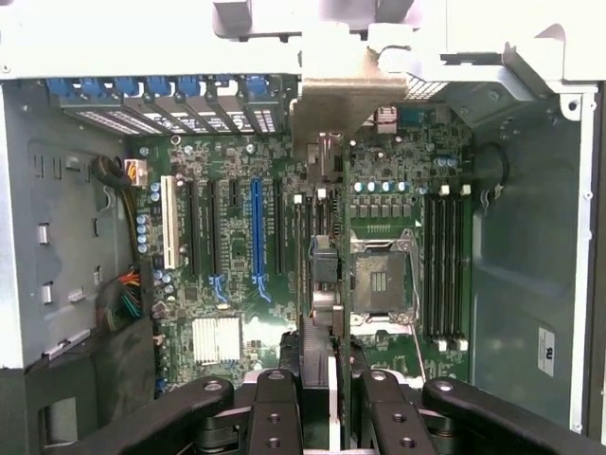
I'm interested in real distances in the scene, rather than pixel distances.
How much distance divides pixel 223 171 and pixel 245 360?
185 mm

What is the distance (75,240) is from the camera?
27.0 cm

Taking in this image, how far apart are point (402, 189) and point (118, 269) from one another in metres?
0.269

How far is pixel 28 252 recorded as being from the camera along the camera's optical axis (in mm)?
222

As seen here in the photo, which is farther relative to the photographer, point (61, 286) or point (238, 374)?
point (238, 374)

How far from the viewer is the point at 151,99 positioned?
9.50 inches

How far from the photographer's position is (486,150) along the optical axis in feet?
1.081

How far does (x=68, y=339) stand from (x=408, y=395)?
24.8 cm

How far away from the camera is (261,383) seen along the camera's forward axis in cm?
10.1

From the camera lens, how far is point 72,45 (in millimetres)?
197

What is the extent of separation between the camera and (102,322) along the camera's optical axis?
29.1cm

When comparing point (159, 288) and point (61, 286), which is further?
point (159, 288)

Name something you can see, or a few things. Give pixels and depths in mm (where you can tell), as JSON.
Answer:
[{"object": "motherboard", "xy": [218, 284], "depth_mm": 348}, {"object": "CPU socket", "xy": [383, 281], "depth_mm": 360}, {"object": "gpu", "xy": [322, 271]}]

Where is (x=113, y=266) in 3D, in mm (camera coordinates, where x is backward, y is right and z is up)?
(-323, -165, -30)

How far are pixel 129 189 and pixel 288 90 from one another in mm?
183

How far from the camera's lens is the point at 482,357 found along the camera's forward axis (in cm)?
34.6

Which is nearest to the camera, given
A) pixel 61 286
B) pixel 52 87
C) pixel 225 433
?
pixel 225 433

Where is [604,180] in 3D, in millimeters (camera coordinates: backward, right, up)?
(-209, 171, 29)
